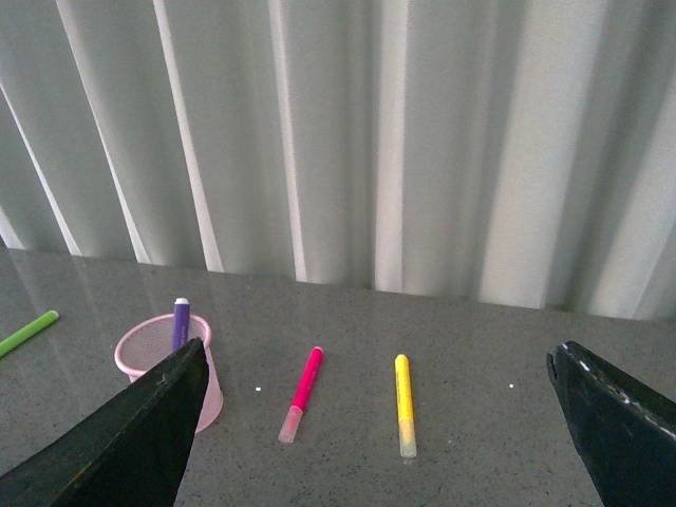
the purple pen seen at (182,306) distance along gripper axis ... 251 millimetres.
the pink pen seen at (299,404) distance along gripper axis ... 241 millimetres.
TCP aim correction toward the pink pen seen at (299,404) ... Left by 51 millimetres and down by 297 millimetres.
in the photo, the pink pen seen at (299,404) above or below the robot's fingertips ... Below.
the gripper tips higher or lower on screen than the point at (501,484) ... Higher.
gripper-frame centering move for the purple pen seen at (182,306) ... Left by 159 millimetres and down by 173 millimetres.
